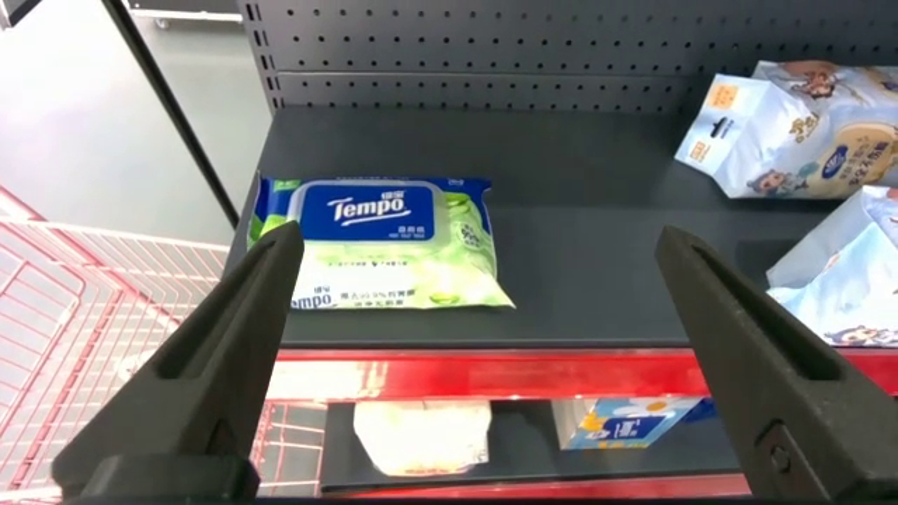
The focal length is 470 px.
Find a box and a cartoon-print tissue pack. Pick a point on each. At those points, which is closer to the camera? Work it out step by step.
Box: at (619, 422), depth ~ 58.4 cm
Cartoon-print tissue pack: at (793, 132), depth ~ 37.8 cm
Compare the depths: 37.8 < 58.4
Answer: cartoon-print tissue pack
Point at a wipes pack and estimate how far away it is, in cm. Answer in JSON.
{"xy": [400, 253], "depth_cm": 31.5}
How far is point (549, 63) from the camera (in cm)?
46.9
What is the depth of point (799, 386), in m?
0.075
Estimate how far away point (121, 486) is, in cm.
5.9
